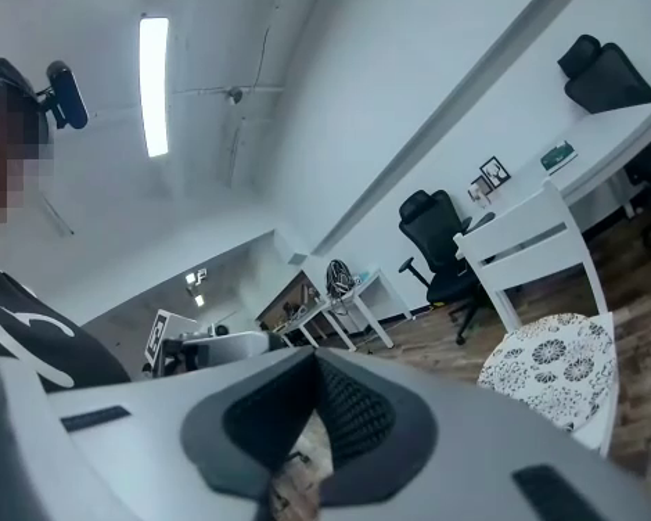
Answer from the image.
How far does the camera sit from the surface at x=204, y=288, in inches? 193.6 inches.
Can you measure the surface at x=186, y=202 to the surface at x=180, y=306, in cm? 324.9 centimeters.
